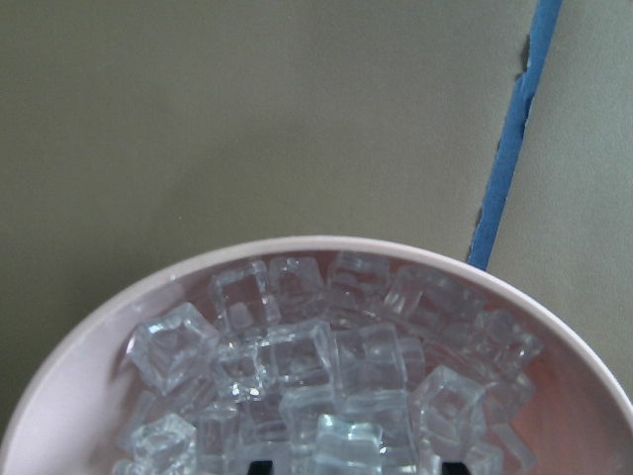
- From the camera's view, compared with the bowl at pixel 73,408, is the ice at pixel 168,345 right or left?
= right
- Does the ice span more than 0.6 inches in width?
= yep
